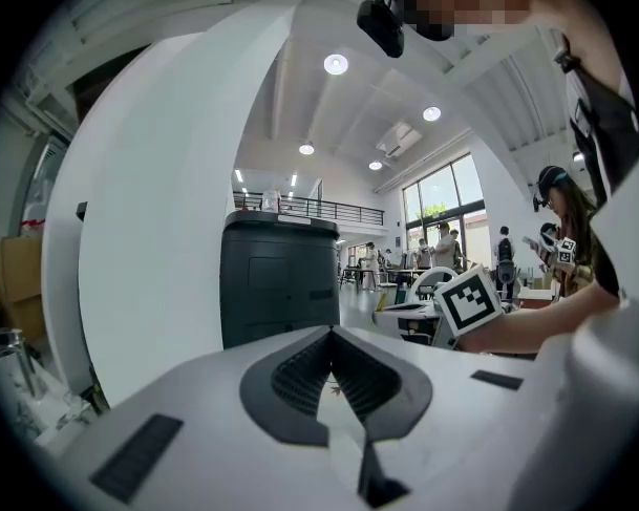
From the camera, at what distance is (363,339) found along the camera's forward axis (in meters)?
0.085

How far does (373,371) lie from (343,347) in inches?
1.04

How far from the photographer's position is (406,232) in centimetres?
562.1

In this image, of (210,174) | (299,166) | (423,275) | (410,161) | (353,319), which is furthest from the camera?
(299,166)

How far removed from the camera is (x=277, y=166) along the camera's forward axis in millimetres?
5215

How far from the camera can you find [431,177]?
14.596 ft

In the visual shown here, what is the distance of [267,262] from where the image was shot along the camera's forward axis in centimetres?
59.3

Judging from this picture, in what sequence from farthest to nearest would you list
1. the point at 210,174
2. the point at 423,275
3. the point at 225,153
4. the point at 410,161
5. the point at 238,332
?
the point at 410,161 → the point at 238,332 → the point at 423,275 → the point at 225,153 → the point at 210,174

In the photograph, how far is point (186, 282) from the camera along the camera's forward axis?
21.7 cm

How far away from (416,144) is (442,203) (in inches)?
87.29

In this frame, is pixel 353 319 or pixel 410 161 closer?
pixel 353 319

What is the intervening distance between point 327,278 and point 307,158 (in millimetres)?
6025

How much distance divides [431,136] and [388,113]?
1.568 meters

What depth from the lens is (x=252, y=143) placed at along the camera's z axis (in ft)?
15.632

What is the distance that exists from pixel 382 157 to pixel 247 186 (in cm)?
531.1

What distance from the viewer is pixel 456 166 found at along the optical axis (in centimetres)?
347.9

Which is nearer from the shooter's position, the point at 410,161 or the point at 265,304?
the point at 265,304

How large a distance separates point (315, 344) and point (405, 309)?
23.9cm

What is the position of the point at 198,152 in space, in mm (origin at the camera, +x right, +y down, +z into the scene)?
(-204, -169, 200)

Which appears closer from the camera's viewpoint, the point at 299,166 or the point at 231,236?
the point at 231,236

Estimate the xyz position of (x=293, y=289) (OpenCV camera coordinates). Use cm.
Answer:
(-10.6, 13.5, 62.6)

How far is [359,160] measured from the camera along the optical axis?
223.91 inches

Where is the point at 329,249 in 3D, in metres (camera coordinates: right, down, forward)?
(0.048, -0.029, 0.721)
